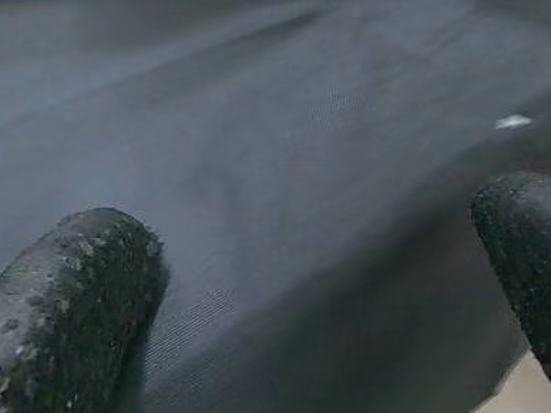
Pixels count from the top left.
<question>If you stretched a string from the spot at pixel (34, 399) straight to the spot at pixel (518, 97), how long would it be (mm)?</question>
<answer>roughly 133 mm</answer>
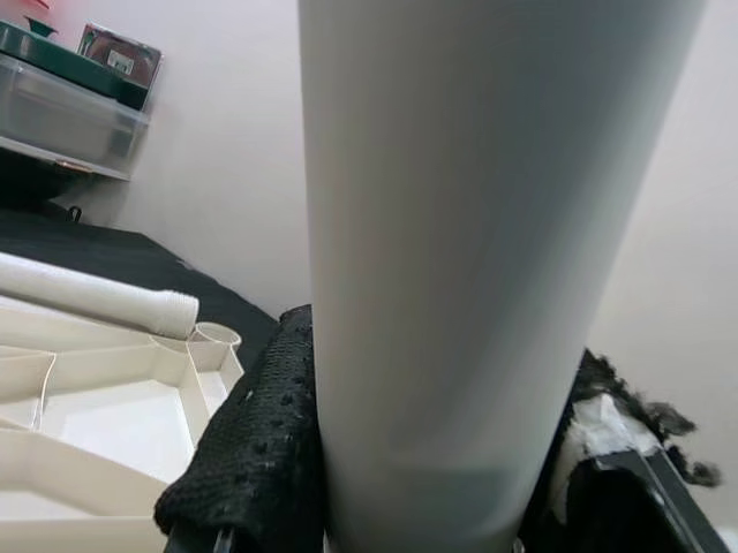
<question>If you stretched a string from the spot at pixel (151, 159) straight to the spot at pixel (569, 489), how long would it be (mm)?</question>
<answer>roughly 1084 mm</answer>
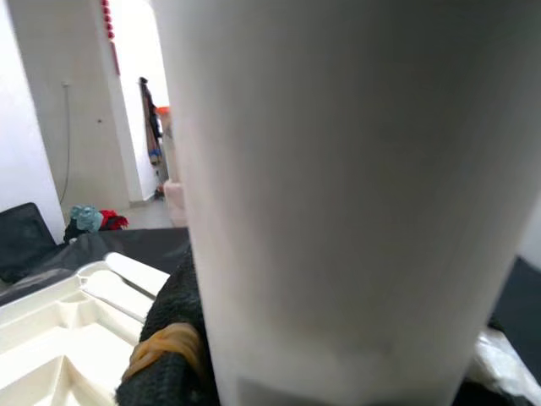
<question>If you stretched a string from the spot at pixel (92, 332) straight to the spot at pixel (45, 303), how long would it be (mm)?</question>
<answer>roughly 91 mm</answer>
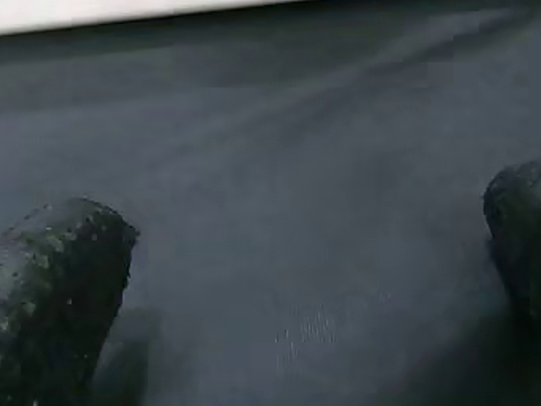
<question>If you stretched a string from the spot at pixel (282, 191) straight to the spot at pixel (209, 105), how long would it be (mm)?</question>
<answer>roughly 38 mm</answer>
